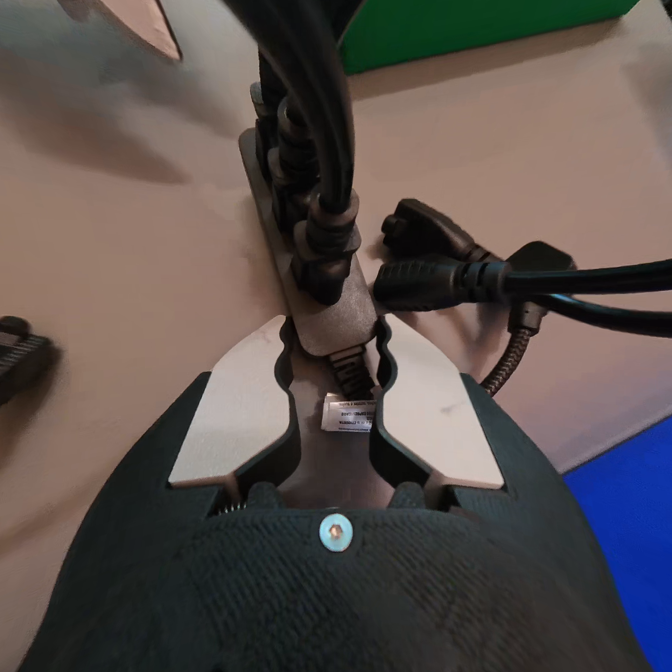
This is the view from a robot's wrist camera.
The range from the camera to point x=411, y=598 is 4.3 cm.
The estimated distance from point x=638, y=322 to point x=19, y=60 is 34.1 cm.
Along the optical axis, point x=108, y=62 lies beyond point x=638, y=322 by 10.6 cm.
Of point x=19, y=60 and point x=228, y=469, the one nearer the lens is point x=228, y=469.
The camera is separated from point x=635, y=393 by 18.2 cm.
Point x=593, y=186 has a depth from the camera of 20.9 cm.
